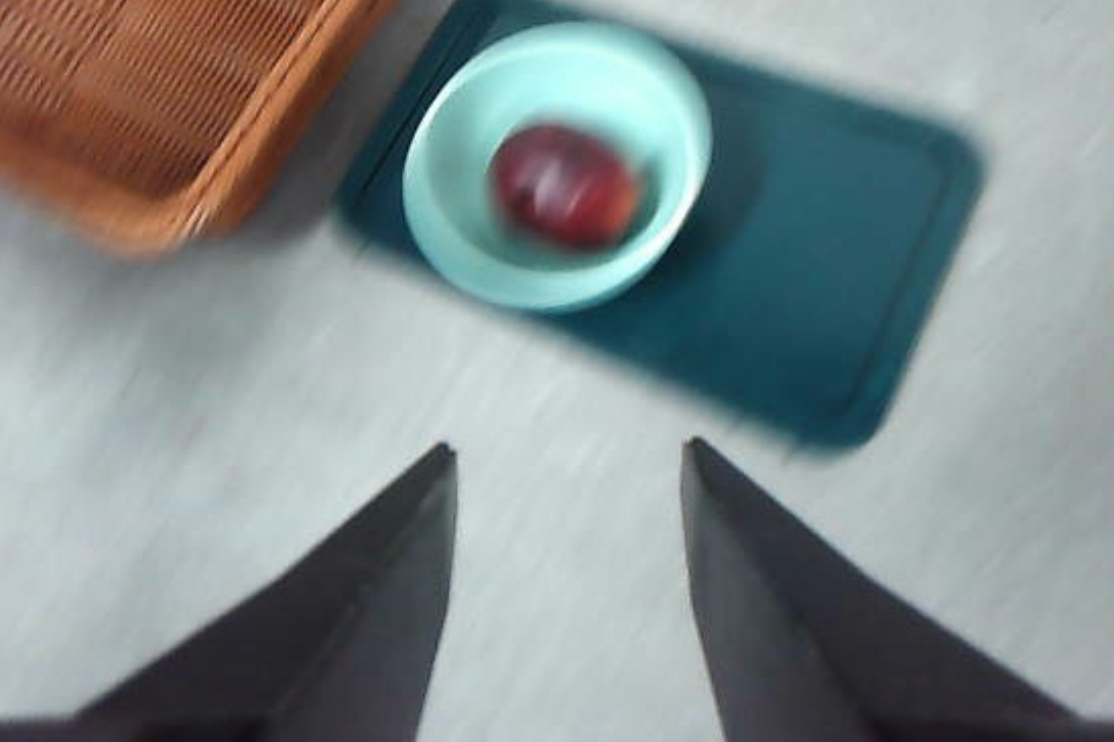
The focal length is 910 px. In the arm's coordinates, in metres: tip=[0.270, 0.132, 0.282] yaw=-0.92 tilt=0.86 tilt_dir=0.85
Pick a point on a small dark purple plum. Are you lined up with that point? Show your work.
Small dark purple plum: pixel (564, 183)
Going straight down, the gripper lands at: (716, 630)
Gap right in the picture ≈ -0.044 m
Gap up in the picture ≈ 0.162 m
Picture right, in the arm's axes = (cos(yaw), sin(yaw)) = (cos(-0.92), sin(-0.92)) = (0.606, -0.796)
Picture up, in the arm's axes = (-sin(yaw), cos(yaw)) = (0.796, 0.606)
Move = gap right · picture right + gap up · picture up = -0.044 · (0.606, -0.796) + 0.162 · (0.796, 0.606) = (0.102, 0.133) m
Goal = tip + move = (0.270, 0.132) + (0.102, 0.133) = (0.372, 0.265) m
Length of the move = √(0.102² + 0.133²) = 0.168 m
Lined up (within 0.02 m)? 0.168 ≥ 0.02, so no
